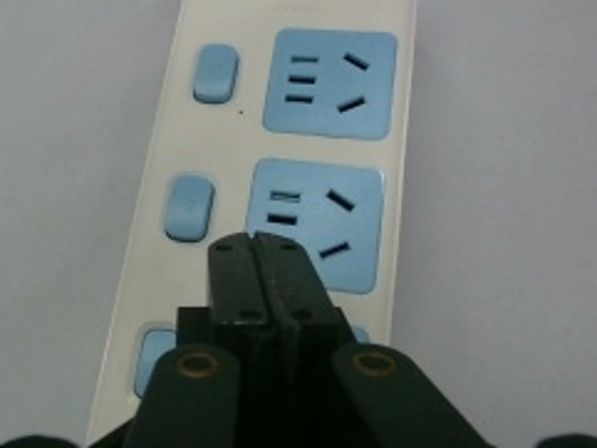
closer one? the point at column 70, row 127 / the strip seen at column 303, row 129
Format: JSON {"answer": "strip seen at column 303, row 129"}
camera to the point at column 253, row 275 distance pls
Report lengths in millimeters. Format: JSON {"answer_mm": 93}
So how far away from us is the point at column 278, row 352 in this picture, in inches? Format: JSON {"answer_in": 3.1}
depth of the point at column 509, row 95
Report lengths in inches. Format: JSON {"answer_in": 7.3}
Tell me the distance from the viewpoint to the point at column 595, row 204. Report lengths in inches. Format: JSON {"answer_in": 6.9}
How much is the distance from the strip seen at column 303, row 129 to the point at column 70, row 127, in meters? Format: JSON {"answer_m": 0.091}
